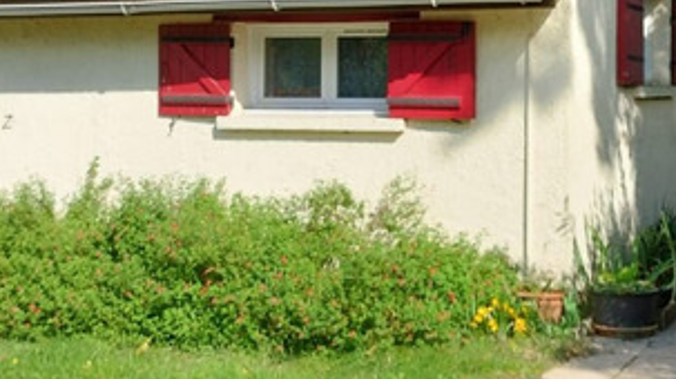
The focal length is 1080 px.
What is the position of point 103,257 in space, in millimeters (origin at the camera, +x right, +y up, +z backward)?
(-1720, -490, -8603)

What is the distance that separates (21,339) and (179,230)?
1.31 metres

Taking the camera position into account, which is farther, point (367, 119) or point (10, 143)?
point (10, 143)

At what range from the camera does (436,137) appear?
27.3 feet

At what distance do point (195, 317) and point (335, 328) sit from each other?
1.12 metres

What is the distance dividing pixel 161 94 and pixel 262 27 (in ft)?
3.27

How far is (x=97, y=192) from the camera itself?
31.7 feet

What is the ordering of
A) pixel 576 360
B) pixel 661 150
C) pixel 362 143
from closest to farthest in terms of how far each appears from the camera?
pixel 576 360
pixel 362 143
pixel 661 150

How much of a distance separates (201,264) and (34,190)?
2.60 meters

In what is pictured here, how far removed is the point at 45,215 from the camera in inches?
376

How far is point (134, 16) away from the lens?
9.44m

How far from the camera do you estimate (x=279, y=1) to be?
8361 millimetres

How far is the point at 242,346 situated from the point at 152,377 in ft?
3.42

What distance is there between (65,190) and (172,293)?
2.34 meters

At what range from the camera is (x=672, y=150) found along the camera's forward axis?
10.5 metres

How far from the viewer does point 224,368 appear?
6.93 metres

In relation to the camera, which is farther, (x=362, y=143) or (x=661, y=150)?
(x=661, y=150)

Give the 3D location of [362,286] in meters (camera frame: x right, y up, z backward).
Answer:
(0.18, -0.65, -7.54)

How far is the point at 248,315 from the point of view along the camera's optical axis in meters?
7.68

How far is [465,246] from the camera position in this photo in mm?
8232

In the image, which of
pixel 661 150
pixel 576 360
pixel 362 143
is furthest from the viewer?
pixel 661 150

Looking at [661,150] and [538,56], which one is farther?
[661,150]

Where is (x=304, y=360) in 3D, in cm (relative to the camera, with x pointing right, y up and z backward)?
(-20, -110, -732)
